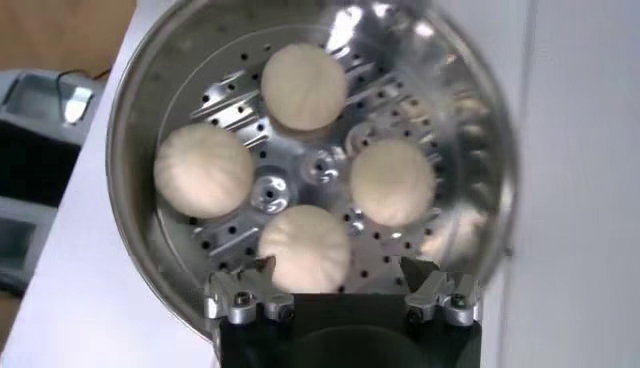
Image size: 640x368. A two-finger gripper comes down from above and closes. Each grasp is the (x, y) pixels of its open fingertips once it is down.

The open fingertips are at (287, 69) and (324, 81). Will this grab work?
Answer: No

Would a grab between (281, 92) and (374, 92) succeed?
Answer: No

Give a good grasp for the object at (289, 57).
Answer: [[253, 82], [351, 102]]

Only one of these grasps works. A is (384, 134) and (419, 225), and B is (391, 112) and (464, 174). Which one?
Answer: A

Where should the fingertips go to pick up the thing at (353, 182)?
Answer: [[366, 138], [411, 229]]

